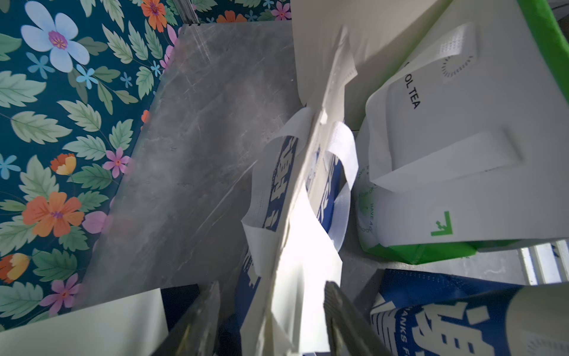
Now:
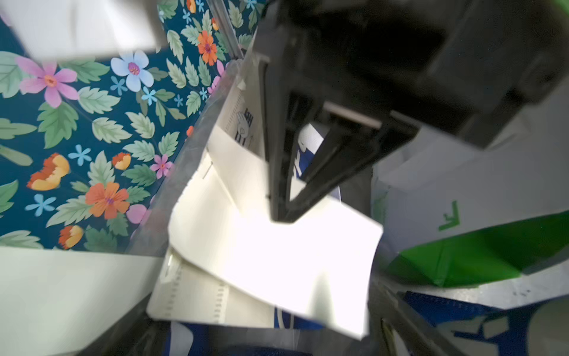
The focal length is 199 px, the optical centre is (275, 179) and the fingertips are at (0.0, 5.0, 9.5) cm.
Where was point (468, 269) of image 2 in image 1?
[437, 251]
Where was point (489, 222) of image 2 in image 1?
[482, 237]
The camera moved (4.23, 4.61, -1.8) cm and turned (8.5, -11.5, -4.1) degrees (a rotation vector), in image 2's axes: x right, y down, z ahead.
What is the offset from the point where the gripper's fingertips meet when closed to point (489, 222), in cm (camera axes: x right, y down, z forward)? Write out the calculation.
Match in image 1: (482, 237)
Lens distortion: small
Corrected for the turn = (482, 237) rotated by (-8.5, 11.5, 4.1) degrees = (604, 318)
Disparity in x = 604 − 489 = 115 px
Pixels from centre = 604 − 275 = 329 px
Depth = (focal length × move right − pixels from centre × move ahead) ÷ disparity = (199 × 4.23 − 329 × (-1.8)) ÷ 115 = (841.77 − (-592.2)) ÷ 115 = 1433.97 ÷ 115 = 12.5 cm
Right of the camera ≈ 13.5 cm
Down from the camera ≈ 2.5 cm
From the fingertips = (right, down, depth) − fingertips = (13.5, 2.5, 12.5) − (0.0, 5.0, 9.5) = (13.5, -2.5, 3.0) cm
Between the fingers? no
